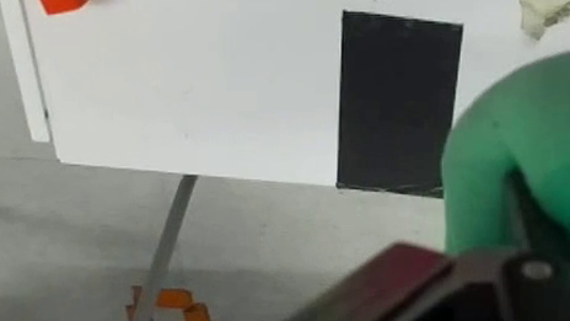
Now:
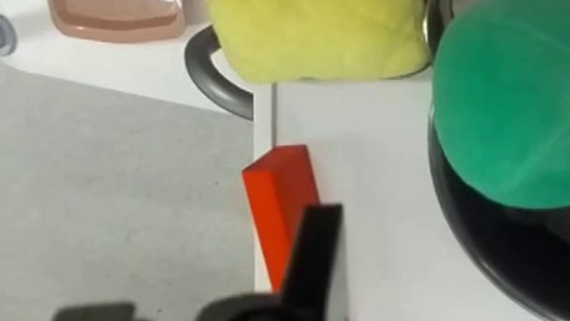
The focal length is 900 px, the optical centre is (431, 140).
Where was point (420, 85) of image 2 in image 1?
out of view
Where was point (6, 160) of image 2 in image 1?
out of view
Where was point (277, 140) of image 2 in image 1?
out of view
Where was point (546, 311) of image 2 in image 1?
out of view
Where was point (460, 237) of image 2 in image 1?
out of view
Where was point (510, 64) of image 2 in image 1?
out of view
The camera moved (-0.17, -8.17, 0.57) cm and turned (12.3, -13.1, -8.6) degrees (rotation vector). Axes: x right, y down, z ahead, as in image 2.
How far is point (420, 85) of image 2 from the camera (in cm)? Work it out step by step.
Same point in image 1: out of view, so can't triangulate
Estimated depth ≈ 33.6 cm
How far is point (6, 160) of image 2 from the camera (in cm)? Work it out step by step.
Same point in image 1: out of view, so can't triangulate
Estimated depth ≈ 154.0 cm
